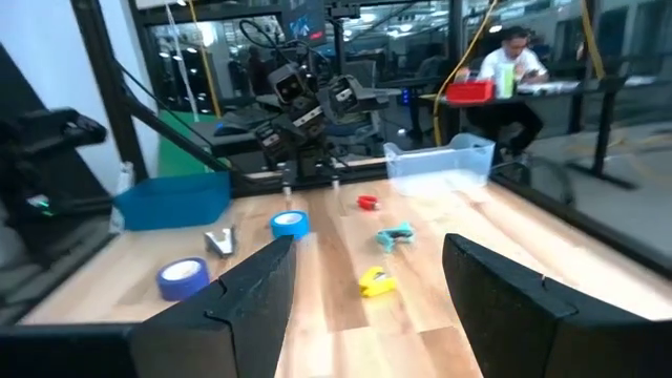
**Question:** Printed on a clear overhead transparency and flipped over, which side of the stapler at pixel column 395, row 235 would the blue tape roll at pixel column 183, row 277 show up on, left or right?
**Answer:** right

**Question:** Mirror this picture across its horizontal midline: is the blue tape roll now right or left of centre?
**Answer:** left

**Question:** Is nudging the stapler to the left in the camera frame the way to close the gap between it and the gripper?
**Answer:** yes

